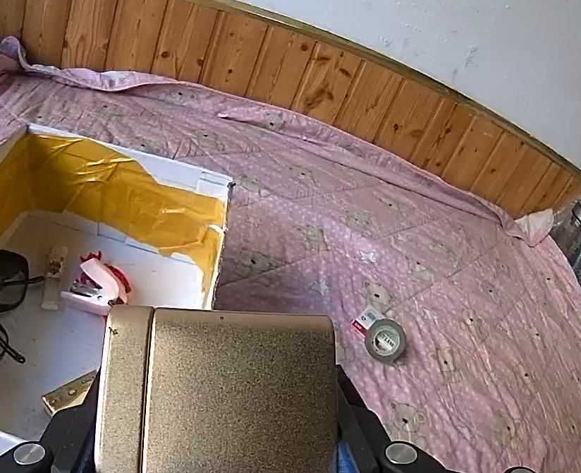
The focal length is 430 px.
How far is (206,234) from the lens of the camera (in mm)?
458

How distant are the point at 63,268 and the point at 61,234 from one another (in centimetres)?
5.9

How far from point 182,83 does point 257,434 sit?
77.2cm

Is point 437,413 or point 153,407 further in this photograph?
point 437,413

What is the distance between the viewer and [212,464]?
0.254ft

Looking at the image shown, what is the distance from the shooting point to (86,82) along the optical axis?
702mm

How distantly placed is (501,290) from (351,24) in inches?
21.97

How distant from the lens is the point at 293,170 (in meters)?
0.761

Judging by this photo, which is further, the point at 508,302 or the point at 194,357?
the point at 508,302

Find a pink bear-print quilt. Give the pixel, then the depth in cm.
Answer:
[462,274], 72.1 cm

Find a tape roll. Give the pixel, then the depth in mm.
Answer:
(384, 341), 493 mm

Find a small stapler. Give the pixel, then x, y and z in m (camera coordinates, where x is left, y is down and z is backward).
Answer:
(99, 291), at (0.170, 0.049, -0.359)

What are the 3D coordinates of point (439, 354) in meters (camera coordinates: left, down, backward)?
(-0.202, 0.151, -0.538)

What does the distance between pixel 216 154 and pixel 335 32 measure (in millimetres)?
327

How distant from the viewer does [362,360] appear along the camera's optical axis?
47.5cm

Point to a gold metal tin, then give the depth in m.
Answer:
(222, 408), 0.083 m

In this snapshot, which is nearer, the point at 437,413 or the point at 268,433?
the point at 268,433

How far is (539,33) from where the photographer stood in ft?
2.441

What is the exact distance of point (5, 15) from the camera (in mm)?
624

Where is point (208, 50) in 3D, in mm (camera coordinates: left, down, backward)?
(140, -345, -738)

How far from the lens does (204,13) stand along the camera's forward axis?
69.3 cm
